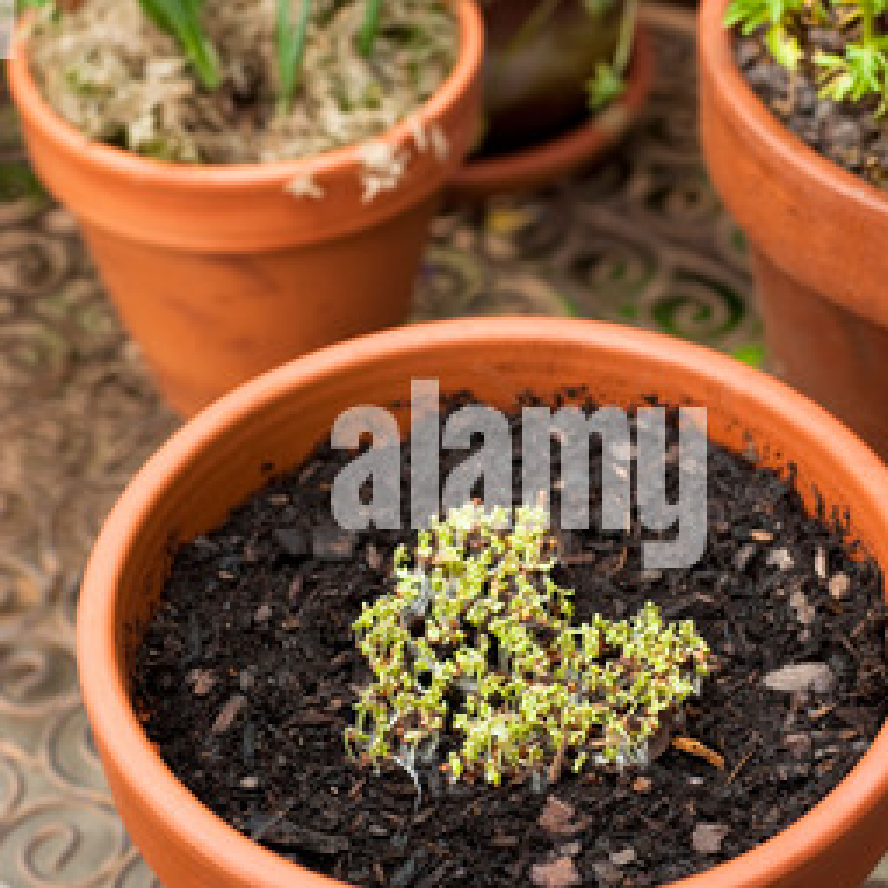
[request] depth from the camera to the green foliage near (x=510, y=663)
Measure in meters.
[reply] 0.71 meters.
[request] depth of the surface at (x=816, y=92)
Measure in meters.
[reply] 0.81 meters.
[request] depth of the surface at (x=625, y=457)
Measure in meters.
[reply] 0.75 meters.
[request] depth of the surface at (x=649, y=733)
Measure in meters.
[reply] 0.68 meters.
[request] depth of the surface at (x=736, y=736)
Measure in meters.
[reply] 0.69 meters.
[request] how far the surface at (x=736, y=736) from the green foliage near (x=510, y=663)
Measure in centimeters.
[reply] 6 centimeters.
